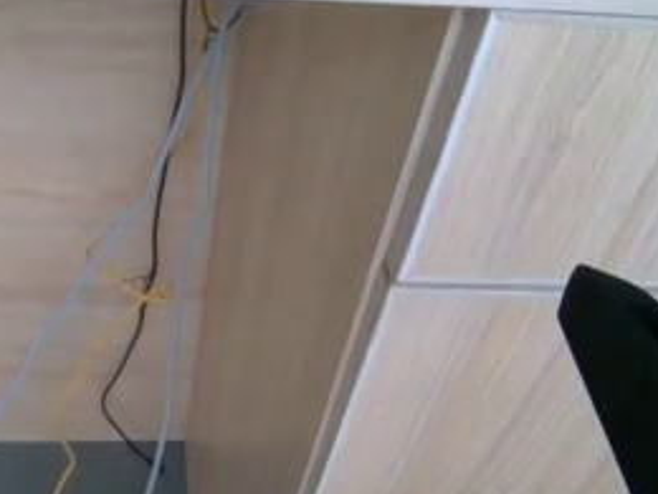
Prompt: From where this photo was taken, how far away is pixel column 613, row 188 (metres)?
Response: It's about 0.369 metres away.

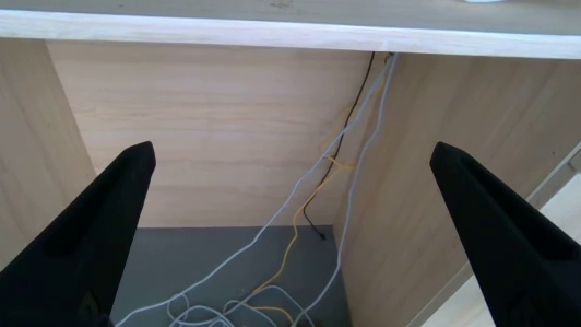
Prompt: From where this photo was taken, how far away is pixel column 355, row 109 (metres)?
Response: It's about 0.902 metres away.

